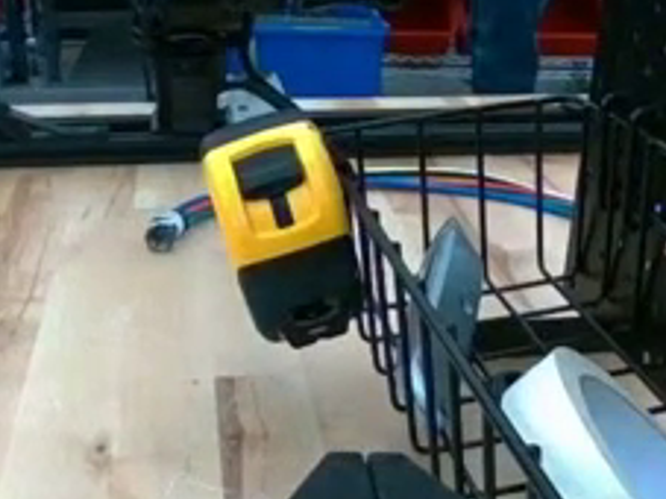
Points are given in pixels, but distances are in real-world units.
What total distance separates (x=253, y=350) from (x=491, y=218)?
0.784 ft

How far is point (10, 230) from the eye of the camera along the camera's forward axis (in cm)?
61.1

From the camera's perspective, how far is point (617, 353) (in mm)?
439

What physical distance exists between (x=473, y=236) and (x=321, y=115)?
241 mm

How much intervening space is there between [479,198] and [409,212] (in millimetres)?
52

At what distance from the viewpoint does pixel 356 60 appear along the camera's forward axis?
9.179 feet

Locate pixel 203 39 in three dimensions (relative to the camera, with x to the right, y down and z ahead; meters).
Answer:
(-0.096, -0.153, 0.705)

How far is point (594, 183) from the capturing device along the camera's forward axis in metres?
0.46

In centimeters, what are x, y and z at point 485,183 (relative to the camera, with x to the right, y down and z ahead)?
(11.0, -4.7, 70.3)

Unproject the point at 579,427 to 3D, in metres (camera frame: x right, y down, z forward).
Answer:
(0.059, 0.043, 0.230)

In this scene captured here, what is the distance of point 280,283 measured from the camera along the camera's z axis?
1.226 ft

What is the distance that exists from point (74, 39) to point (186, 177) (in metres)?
2.89

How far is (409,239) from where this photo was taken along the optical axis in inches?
24.24

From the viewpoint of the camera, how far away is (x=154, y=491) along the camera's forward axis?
0.37 meters

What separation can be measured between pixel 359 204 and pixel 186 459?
12.9 centimetres

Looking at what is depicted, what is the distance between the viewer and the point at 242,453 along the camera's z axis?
396 millimetres

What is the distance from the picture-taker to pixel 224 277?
0.55m
